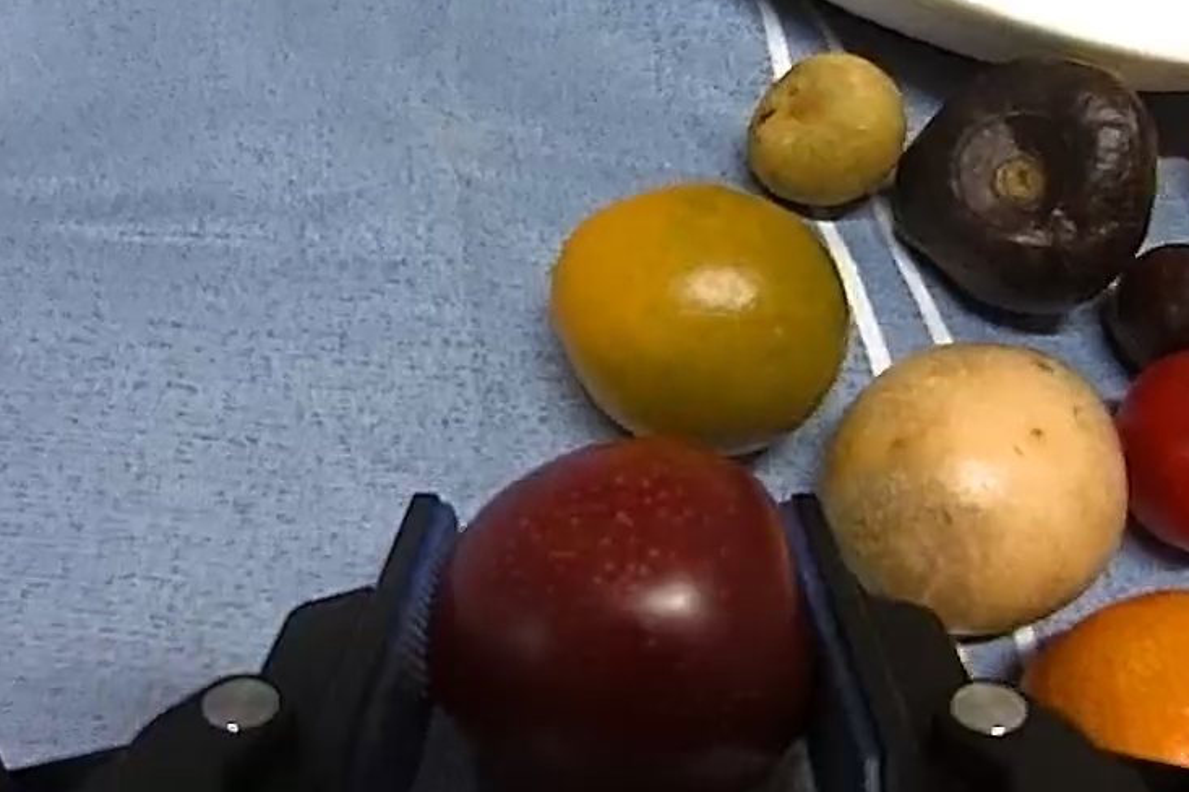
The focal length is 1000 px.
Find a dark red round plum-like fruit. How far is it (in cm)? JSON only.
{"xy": [623, 627], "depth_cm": 8.9}
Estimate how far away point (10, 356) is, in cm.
13.9
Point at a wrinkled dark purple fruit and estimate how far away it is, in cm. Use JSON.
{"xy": [1034, 189], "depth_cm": 15.8}
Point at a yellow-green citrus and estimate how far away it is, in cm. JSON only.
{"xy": [701, 315], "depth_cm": 12.6}
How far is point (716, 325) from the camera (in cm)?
12.6
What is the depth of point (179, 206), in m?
0.161
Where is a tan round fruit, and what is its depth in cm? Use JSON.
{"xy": [977, 489], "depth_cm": 11.9}
